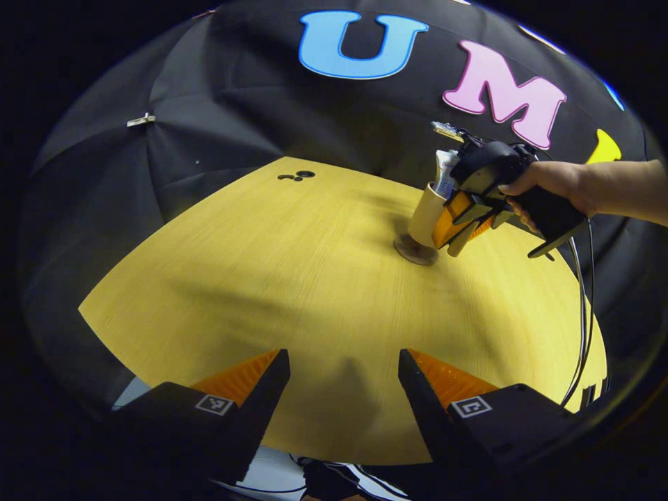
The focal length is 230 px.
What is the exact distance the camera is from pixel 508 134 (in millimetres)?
384

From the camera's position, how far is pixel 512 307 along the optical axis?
0.299 meters

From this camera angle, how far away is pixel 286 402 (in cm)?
16.5

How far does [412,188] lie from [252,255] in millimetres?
530

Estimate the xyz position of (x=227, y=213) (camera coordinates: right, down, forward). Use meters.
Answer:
(-0.209, -0.083, 0.395)

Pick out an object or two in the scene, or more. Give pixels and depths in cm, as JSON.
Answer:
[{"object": "cup", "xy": [426, 214], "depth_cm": 31.9}, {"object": "table", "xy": [292, 278], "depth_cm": 29.8}, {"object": "coaster", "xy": [416, 249], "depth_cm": 37.9}]

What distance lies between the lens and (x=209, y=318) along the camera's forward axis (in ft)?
0.736

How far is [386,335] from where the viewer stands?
0.245 m

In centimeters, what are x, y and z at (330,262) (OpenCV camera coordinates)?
(-0.6, 2.1, 33.4)

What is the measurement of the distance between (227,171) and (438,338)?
0.755m

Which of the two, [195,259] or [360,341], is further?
[195,259]

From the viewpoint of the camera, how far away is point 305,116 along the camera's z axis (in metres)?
0.532

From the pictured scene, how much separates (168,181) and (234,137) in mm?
260

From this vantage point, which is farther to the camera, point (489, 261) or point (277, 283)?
point (489, 261)

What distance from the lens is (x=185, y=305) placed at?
230mm

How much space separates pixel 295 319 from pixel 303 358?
0.185ft

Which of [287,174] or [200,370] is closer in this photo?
[200,370]

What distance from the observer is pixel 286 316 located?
9.81 inches
